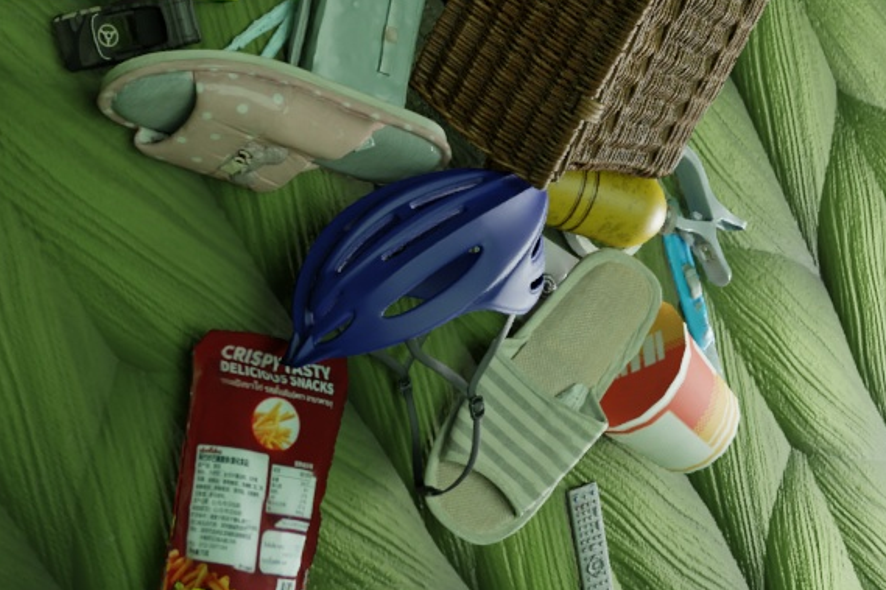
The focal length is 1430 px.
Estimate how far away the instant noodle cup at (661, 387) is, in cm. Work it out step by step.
Edges: (680, 316), (606, 434)
Actual size ≈ 12.1 cm
Size in the image = √((680 - 606)² + (434 - 316)²) = 139 px
Depth = focal length × actual size / size in the image = 1430 × 12.1 / 139 = 124.5 cm
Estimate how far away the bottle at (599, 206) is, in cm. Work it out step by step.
Edges: (547, 198), (667, 218)
Actual size ≈ 10.0 cm
Size in the image = √((667 - 547)² + (218 - 198)²) = 122 px
Depth = focal length × actual size / size in the image = 1430 × 10.0 / 122 = 117.2 cm
